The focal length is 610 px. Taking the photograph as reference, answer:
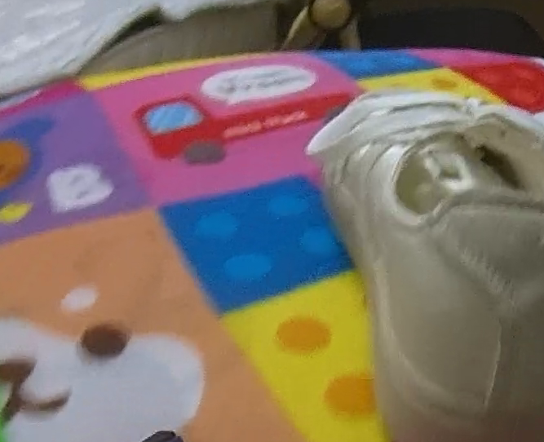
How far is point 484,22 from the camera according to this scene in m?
1.191

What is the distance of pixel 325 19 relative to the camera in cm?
80.7

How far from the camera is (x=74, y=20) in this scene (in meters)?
0.735

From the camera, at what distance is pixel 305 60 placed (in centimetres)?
51.7

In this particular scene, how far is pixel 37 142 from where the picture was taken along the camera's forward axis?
0.377 m

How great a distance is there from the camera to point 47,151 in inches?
14.56

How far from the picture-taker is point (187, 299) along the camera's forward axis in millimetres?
258

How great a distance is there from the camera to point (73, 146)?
37.5 centimetres

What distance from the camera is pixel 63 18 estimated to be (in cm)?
75.0
